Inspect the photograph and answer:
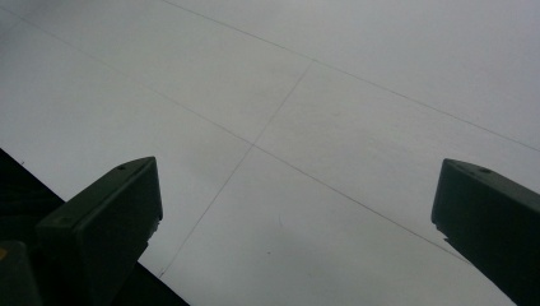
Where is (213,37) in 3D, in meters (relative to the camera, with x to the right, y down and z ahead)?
(-0.053, -0.107, 0.258)

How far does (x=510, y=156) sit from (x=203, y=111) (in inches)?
8.77

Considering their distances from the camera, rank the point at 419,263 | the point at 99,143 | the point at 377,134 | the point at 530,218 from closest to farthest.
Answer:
the point at 530,218, the point at 419,263, the point at 377,134, the point at 99,143

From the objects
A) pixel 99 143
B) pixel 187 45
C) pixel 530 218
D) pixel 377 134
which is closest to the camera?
pixel 530 218

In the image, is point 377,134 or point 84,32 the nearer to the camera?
point 377,134

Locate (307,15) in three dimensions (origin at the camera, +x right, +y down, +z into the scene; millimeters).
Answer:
(36, -128, 258)

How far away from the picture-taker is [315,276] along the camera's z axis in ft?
0.55

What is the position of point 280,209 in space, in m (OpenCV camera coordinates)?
(0.008, 0.038, 0.187)

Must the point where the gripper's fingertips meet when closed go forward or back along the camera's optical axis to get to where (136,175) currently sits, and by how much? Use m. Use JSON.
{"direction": "back", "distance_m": 0.034}

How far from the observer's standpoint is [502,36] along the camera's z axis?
0.23 meters

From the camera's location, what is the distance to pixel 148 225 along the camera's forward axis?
0.08 meters

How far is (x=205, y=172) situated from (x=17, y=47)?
25.2 cm

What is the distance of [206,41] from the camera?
0.843ft

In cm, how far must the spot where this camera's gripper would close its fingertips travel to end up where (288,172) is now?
8.5

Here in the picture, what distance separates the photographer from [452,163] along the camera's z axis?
0.09 metres

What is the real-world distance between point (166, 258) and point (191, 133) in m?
0.09

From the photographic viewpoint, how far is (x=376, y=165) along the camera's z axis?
0.631ft

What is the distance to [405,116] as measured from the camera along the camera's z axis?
0.20 meters

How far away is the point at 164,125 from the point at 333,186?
0.459 feet

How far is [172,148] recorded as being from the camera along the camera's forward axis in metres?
0.21

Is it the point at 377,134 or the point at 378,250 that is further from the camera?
the point at 377,134

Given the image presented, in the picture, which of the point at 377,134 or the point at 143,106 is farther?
the point at 143,106

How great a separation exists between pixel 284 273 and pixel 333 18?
220 mm

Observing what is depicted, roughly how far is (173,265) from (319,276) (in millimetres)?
93

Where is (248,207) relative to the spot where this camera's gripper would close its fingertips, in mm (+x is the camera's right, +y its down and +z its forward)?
(-23, 31, 77)

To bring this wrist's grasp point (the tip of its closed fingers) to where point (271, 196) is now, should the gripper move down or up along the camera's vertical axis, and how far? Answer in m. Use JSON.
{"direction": "down", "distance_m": 0.024}

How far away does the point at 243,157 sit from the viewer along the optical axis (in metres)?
0.20
